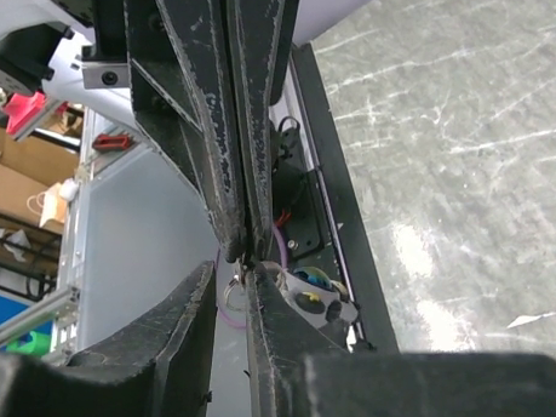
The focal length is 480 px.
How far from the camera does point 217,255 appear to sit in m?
0.677

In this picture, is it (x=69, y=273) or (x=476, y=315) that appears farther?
(x=69, y=273)

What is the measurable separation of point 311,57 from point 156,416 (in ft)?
2.410

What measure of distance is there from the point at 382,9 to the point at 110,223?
1.947 ft

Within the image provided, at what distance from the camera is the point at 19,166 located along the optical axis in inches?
90.17

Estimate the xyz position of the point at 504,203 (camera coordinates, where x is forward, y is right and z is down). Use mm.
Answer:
(480, 222, -5)

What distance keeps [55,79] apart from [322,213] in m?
0.341

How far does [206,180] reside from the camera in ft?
0.489

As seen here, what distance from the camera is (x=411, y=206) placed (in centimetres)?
53.7

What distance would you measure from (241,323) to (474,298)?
27.8cm

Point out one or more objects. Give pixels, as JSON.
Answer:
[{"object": "key ring", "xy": [236, 285]}]

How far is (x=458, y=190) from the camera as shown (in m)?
0.513

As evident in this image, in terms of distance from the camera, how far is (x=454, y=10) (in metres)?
0.616

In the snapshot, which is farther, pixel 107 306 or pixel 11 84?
pixel 107 306

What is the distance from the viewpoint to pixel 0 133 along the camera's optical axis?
222.1 cm

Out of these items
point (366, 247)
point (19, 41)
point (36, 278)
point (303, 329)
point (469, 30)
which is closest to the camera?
point (303, 329)

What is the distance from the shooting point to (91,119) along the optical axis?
111.5 centimetres

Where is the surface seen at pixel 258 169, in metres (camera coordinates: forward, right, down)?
(0.132, -0.006, -0.011)
